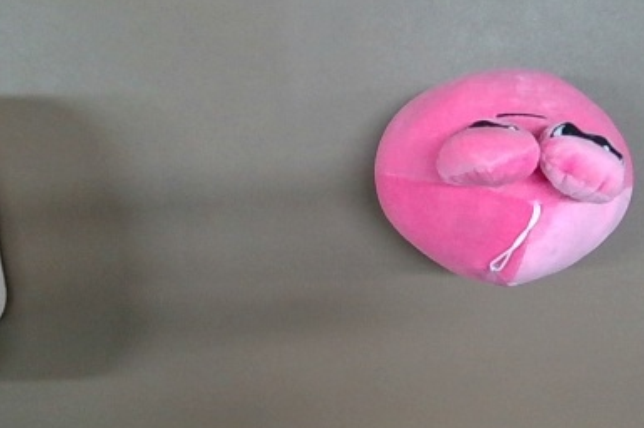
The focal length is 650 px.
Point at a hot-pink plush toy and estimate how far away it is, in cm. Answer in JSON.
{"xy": [502, 169], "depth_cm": 36.0}
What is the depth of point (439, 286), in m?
0.57
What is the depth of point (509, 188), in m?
0.40
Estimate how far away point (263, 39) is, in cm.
52.4
